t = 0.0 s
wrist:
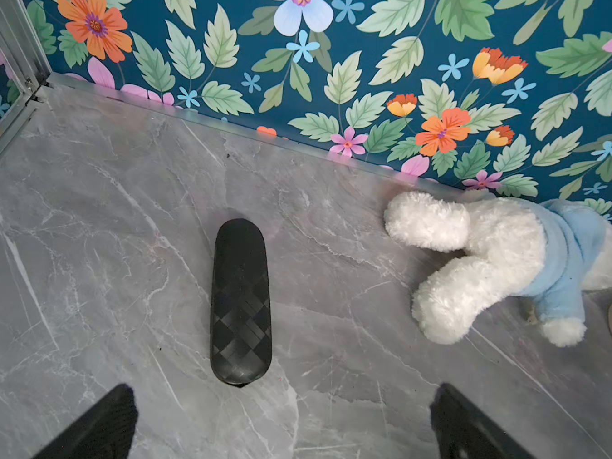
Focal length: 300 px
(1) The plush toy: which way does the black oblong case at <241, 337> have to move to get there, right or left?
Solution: right
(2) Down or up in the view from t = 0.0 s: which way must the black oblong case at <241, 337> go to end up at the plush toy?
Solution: up
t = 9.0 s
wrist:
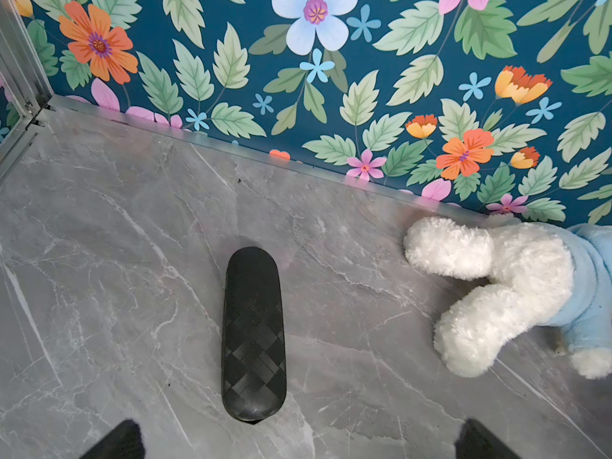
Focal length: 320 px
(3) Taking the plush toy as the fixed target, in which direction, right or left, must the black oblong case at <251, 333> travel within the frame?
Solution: right
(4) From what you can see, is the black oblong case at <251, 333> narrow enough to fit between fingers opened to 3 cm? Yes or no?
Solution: no
